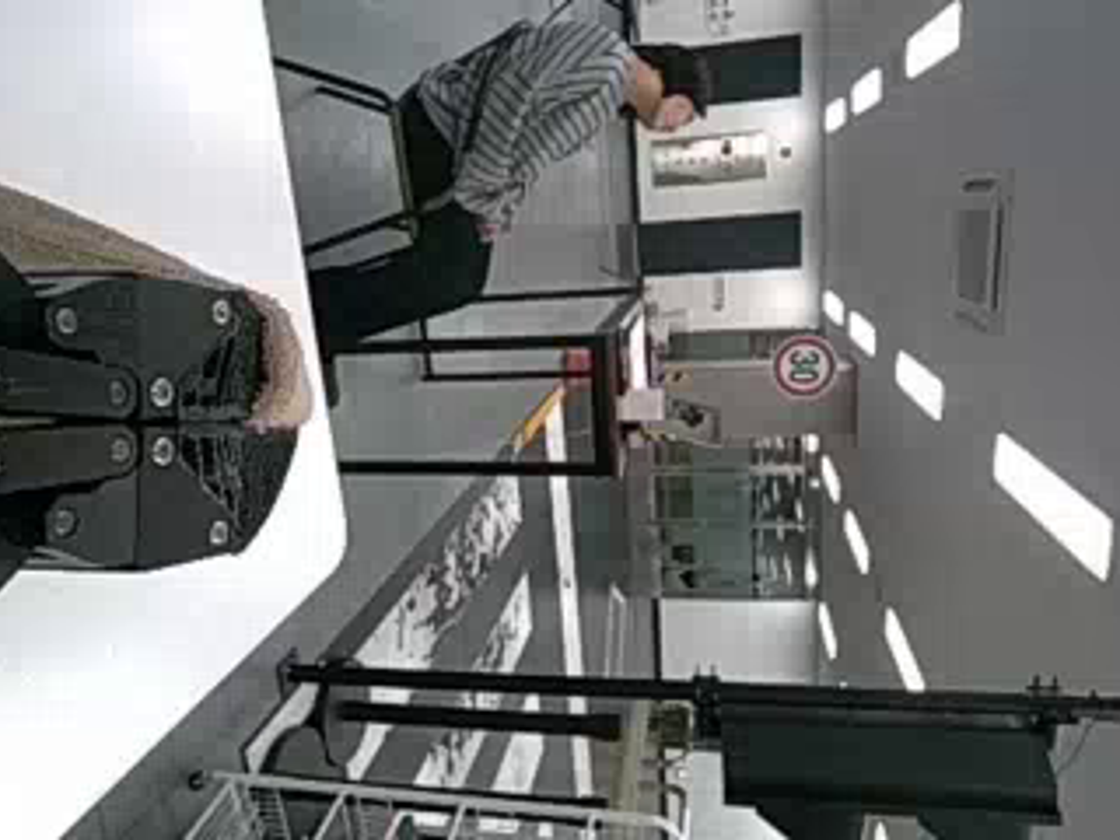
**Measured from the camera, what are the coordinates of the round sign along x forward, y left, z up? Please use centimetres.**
[549.9, -183.0, 36.9]

